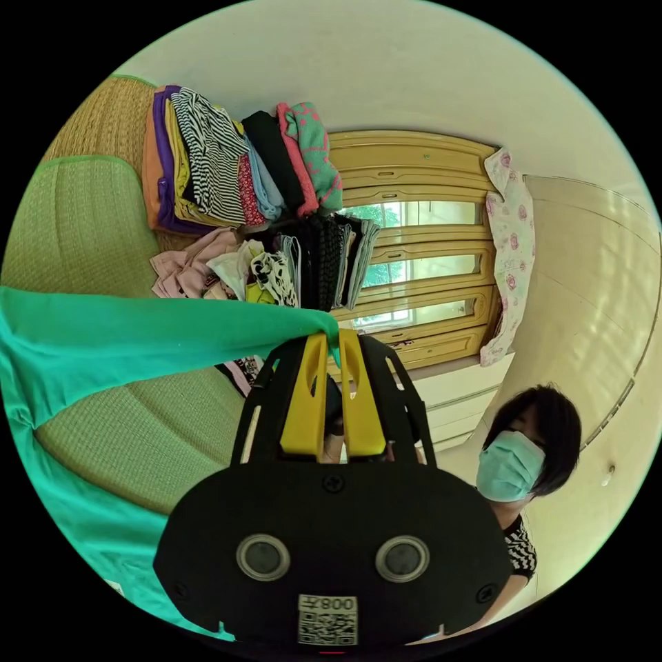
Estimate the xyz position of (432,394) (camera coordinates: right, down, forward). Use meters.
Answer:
(1.131, 0.647, 2.002)

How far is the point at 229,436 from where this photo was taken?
1.506 ft

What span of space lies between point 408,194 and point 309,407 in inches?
56.36

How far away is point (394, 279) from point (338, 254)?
2.205 feet

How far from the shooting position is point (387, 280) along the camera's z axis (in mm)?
1399

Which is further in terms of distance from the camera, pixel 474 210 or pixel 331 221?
pixel 474 210

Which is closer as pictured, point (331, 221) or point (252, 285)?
point (252, 285)

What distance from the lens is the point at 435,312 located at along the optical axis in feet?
5.177

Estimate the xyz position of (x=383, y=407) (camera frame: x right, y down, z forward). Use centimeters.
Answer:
(2.1, 2.8, 7.5)

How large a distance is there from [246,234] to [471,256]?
163.6 centimetres

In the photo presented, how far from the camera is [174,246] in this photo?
34.7 cm

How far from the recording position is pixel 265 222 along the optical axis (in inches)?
27.41

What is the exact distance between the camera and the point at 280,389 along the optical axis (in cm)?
8.2

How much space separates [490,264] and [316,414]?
191.7 cm

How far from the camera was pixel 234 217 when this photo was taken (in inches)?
18.43

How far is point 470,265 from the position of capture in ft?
4.377

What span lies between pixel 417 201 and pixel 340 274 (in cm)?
82.1

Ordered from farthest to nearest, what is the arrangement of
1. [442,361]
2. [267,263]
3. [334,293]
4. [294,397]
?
[442,361]
[334,293]
[267,263]
[294,397]

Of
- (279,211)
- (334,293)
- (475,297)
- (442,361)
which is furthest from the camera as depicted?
(442,361)

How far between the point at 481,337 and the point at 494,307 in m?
0.362

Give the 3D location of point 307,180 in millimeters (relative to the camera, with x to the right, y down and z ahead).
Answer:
(-99, -626, 623)

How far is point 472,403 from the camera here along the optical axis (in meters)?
2.272
